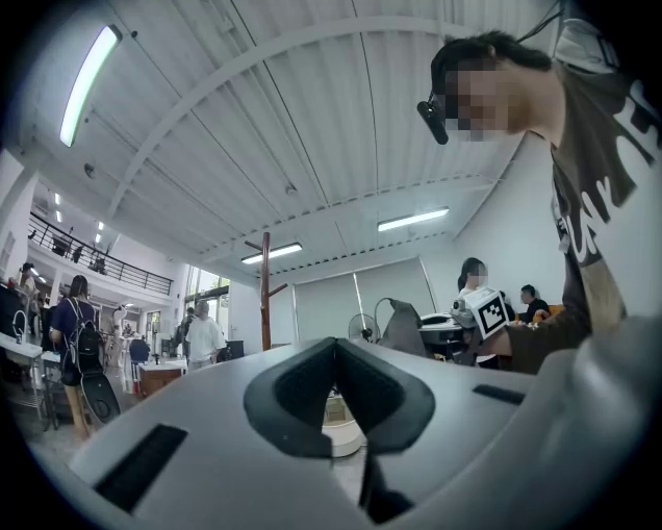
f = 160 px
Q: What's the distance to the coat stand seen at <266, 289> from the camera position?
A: It's about 63.0 centimetres away.
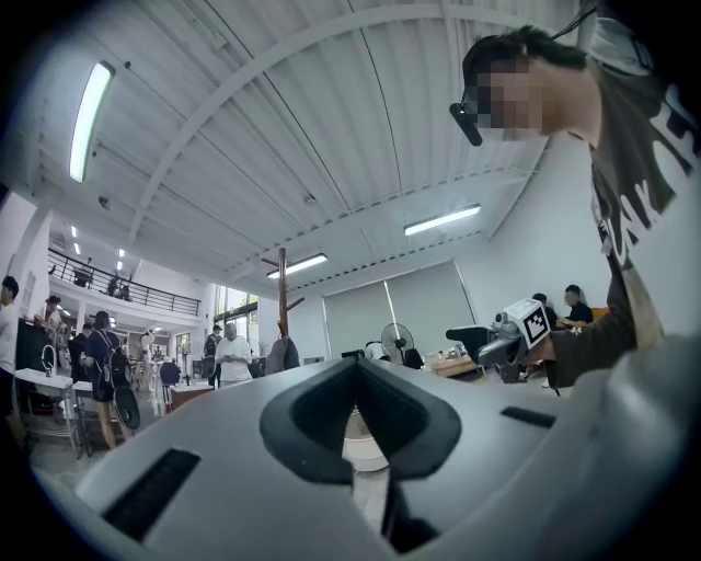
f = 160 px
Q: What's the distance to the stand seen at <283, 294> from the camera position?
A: It's about 70.0 centimetres away.
